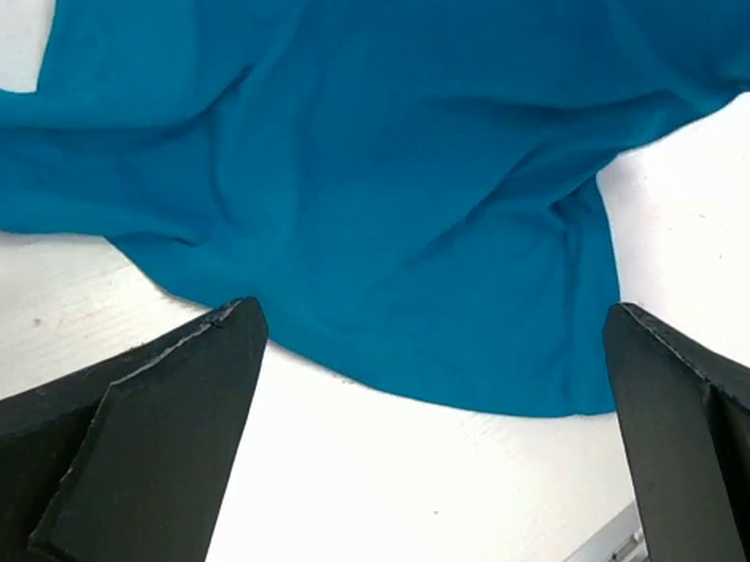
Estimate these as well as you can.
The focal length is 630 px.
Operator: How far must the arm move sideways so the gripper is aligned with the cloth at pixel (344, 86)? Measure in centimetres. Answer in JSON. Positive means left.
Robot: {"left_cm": 5.7}
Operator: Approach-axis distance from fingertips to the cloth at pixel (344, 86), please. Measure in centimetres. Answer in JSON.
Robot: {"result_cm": 20.7}
